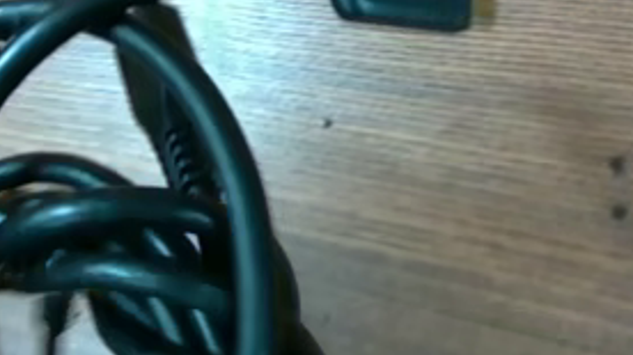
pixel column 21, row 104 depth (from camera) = 30cm.
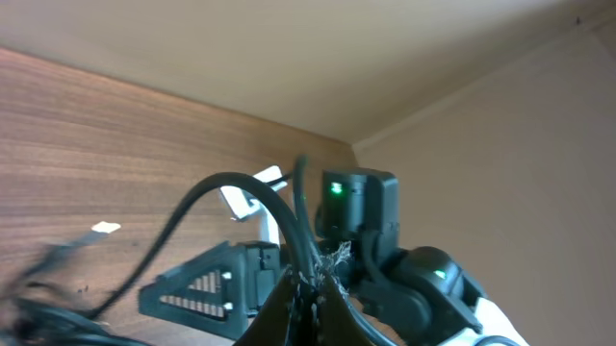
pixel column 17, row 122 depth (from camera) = 39cm.
